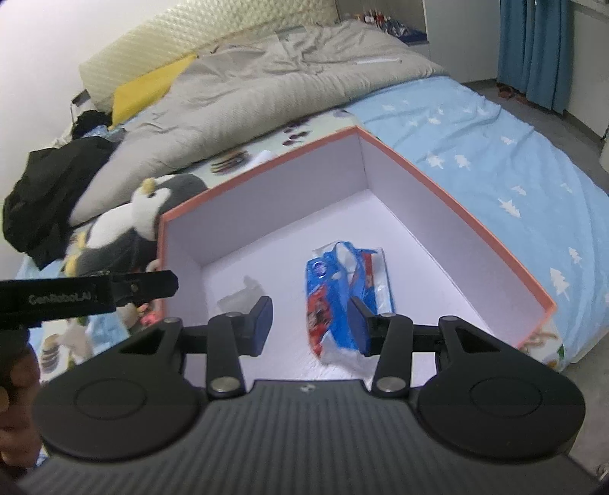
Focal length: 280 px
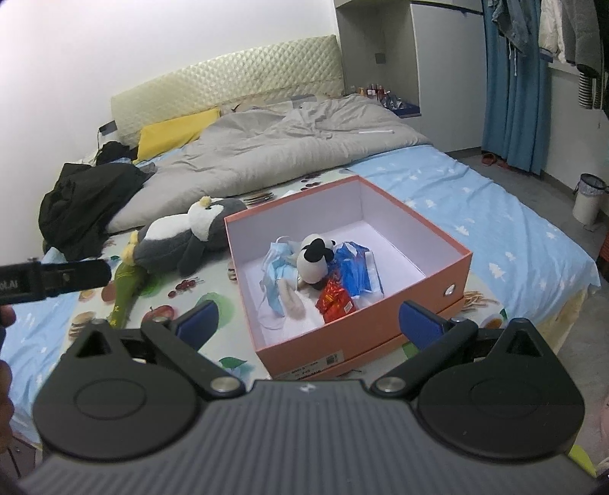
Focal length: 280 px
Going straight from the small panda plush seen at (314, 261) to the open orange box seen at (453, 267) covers 21.7 centimetres.
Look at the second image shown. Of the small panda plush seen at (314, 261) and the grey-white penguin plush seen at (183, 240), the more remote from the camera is the grey-white penguin plush.
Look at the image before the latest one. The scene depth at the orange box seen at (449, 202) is 24.9 centimetres.
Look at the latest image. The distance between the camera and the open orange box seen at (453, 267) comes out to 33.3 centimetres.
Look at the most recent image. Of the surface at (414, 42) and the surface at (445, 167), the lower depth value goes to the surface at (445, 167).
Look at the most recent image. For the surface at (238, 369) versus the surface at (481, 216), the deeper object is the surface at (481, 216).
